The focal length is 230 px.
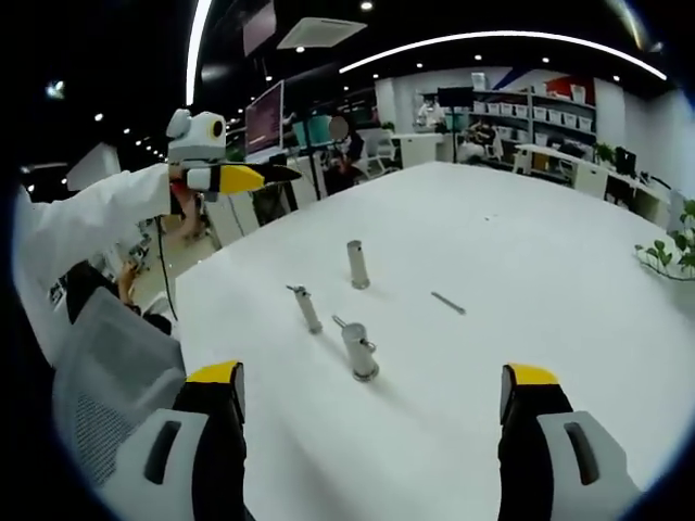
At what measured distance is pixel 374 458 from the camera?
0.134 meters

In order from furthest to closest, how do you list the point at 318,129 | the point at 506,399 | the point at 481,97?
1. the point at 481,97
2. the point at 318,129
3. the point at 506,399

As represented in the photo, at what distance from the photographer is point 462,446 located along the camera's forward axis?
0.128 metres

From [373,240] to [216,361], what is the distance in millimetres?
332

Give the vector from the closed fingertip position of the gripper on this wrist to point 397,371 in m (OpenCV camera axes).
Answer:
(0.031, 0.041, 0.078)

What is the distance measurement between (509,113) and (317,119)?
4.638m

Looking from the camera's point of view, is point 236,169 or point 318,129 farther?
point 318,129

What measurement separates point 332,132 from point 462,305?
6.506 feet

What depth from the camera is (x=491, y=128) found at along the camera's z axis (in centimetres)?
365.7

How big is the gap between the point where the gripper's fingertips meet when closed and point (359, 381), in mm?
90

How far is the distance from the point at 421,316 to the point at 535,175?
5102 millimetres

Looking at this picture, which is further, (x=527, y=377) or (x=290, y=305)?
(x=290, y=305)

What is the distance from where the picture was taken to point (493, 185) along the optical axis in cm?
65.4

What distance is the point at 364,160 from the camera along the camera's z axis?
2.391 metres

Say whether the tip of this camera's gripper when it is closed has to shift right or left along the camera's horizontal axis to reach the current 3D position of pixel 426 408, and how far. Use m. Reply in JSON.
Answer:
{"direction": "right", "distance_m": 0.052}

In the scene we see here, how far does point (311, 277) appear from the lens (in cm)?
35.8

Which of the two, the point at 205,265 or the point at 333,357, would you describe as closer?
the point at 333,357

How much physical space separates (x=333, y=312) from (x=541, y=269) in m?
0.322

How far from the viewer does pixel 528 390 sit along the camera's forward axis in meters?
0.063

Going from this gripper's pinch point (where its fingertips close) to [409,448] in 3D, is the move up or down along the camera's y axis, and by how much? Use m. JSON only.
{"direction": "down", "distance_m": 0.084}

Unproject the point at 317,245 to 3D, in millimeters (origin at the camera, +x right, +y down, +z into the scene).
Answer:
(-87, -39, 446)

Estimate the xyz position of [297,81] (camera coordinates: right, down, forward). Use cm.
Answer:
(-56.9, -160.7, 147.7)

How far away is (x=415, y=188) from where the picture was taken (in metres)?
0.680

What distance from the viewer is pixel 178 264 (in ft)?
7.956

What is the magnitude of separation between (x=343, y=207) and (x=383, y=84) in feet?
19.592

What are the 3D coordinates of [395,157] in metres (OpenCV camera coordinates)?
(0.564, -1.794, 3.517)

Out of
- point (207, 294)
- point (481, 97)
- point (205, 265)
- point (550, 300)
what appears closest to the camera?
point (550, 300)
